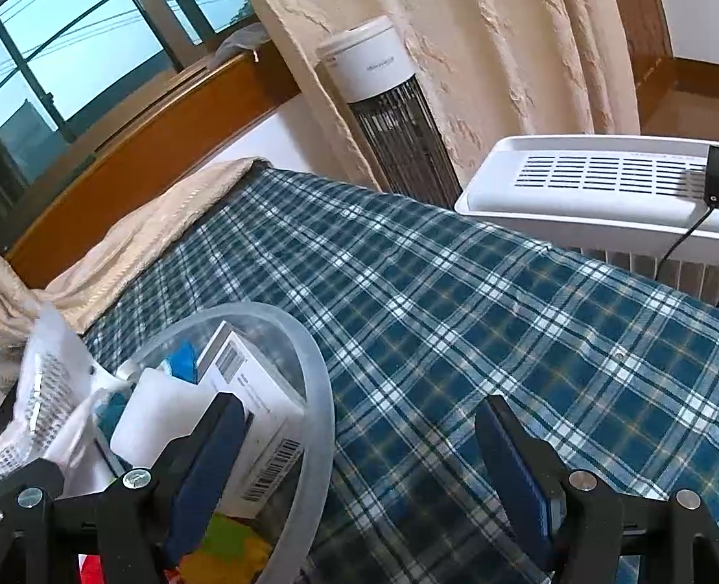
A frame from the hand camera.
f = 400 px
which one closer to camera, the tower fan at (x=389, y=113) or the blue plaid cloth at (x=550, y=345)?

the blue plaid cloth

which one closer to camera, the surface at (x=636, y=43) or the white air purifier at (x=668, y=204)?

the white air purifier at (x=668, y=204)

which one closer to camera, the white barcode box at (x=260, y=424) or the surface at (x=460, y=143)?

the white barcode box at (x=260, y=424)

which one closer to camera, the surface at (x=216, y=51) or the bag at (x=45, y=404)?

the bag at (x=45, y=404)

